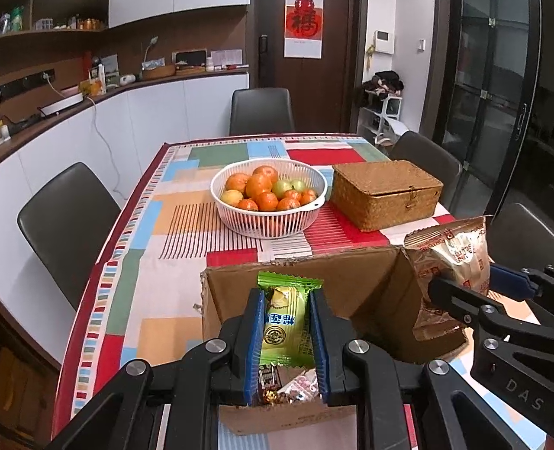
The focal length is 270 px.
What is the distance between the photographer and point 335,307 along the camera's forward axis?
0.340 meters

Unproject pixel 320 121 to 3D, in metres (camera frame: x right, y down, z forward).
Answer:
(0.409, -0.991, 2.383)

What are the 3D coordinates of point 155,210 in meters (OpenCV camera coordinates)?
(-0.310, -0.039, 0.627)

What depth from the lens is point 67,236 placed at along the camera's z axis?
24.01 inches

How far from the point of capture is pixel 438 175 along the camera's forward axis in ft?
2.373

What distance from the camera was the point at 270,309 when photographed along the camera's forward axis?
0.108 m

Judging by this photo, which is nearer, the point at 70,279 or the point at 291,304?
the point at 291,304

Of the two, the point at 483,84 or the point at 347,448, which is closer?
the point at 347,448

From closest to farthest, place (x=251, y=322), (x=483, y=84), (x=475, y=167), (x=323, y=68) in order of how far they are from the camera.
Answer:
(x=251, y=322), (x=483, y=84), (x=475, y=167), (x=323, y=68)

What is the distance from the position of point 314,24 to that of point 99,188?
2.130 meters

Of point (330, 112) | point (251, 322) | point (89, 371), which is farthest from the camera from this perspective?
point (330, 112)

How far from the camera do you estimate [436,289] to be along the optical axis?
0.433 ft

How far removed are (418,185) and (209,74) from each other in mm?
1620

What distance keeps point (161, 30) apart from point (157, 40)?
0.085m

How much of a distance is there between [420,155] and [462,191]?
3.392ft

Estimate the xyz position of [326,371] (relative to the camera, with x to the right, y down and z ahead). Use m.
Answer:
(0.014, 0.041, 0.066)

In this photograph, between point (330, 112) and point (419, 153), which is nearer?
point (419, 153)

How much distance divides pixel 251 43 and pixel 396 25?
1.275 meters

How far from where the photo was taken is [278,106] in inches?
61.44

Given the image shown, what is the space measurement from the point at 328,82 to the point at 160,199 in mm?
2083

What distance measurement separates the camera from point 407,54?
64.40 inches

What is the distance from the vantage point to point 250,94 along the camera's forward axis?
1534mm

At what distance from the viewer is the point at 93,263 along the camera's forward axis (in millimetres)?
683
